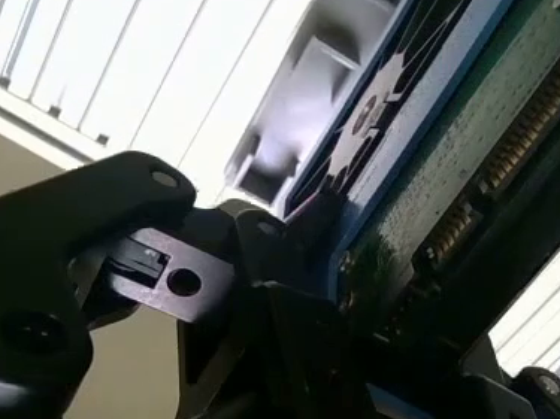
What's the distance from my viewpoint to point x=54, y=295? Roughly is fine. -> Somewhere near 0.08 m.
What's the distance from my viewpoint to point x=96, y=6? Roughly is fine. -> Somewhere near 0.46 m.
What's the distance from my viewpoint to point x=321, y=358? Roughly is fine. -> Somewhere near 0.09 m.
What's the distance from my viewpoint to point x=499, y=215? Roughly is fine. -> Somewhere near 0.10 m.
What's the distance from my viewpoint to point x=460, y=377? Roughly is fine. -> Somewhere near 0.11 m.
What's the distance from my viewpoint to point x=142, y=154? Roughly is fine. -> Somewhere near 0.12 m.
